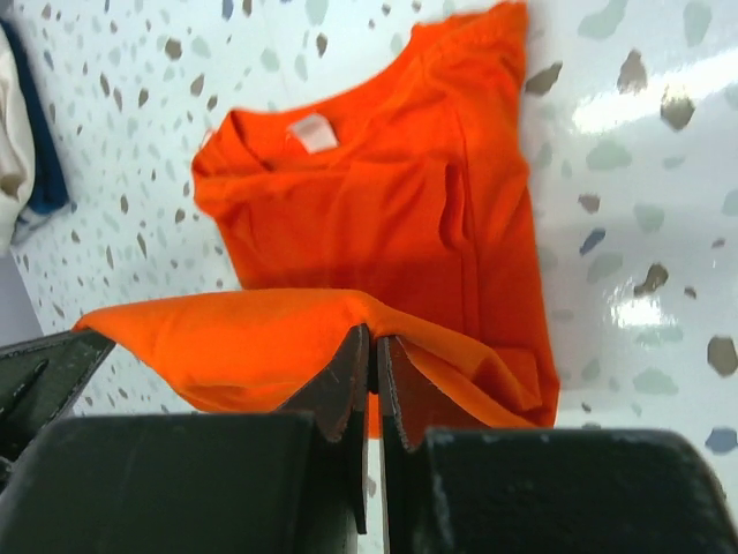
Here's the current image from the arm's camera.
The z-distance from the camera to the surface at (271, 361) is 18.0 centimeters.
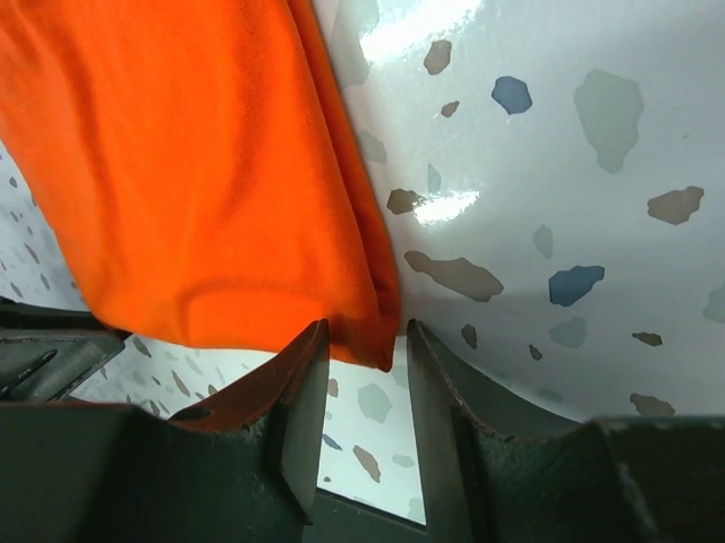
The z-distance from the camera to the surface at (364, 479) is 21.2 centimeters.
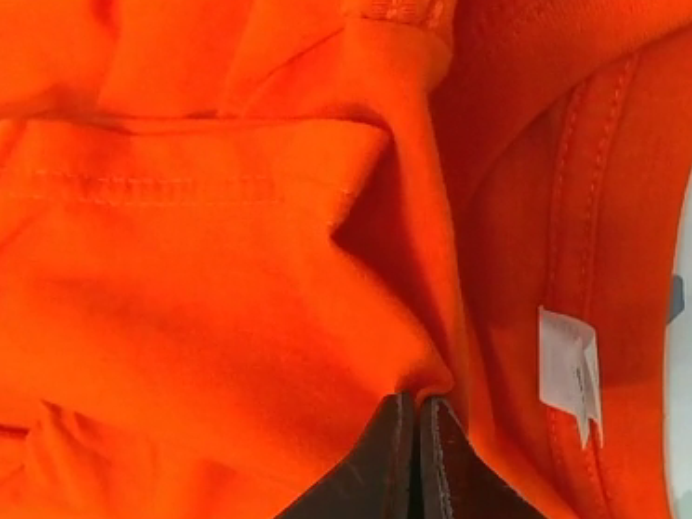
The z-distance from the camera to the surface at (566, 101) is 16.1 centimeters.
